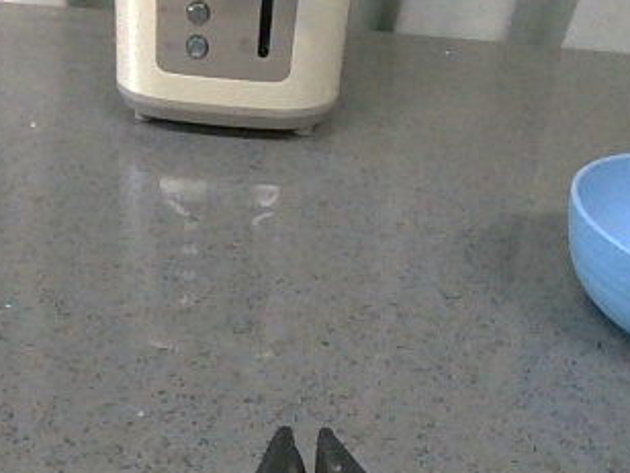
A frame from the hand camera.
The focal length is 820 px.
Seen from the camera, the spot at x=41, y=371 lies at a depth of 13 inches.
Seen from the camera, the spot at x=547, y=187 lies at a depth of 21 inches.
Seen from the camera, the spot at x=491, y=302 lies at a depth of 16 inches.
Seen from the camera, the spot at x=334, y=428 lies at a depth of 12 inches.
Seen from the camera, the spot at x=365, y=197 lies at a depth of 19 inches.
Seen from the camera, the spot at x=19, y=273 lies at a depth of 15 inches.
